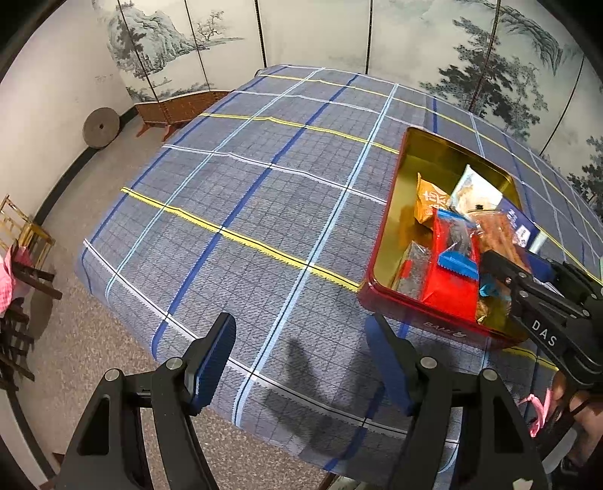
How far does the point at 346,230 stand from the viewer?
23.3 centimetres

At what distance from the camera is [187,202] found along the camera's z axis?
26.3cm

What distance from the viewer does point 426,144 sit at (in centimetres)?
25.6

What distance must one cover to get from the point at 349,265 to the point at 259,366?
4.81 inches

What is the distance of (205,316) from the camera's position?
0.20 meters

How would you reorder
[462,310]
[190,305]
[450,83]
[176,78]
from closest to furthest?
[462,310], [190,305], [450,83], [176,78]

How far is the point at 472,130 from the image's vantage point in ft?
1.12

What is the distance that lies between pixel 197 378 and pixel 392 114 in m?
0.46

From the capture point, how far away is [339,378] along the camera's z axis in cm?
16.8

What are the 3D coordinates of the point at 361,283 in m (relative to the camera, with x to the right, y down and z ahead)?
(0.050, 0.022, 0.185)

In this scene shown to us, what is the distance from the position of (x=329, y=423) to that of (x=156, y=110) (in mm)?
2143

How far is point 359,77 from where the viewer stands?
44.4 centimetres

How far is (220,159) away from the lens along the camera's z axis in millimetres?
298

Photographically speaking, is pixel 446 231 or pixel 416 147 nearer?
pixel 446 231

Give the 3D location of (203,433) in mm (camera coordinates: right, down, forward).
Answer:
(-354, 642, 606)

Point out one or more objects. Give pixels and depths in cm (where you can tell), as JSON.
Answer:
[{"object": "round millstone", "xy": [101, 127]}, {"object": "cloth", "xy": [264, 189], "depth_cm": 26.5}]

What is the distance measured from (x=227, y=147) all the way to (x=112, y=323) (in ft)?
3.39

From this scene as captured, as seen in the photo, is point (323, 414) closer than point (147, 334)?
Yes
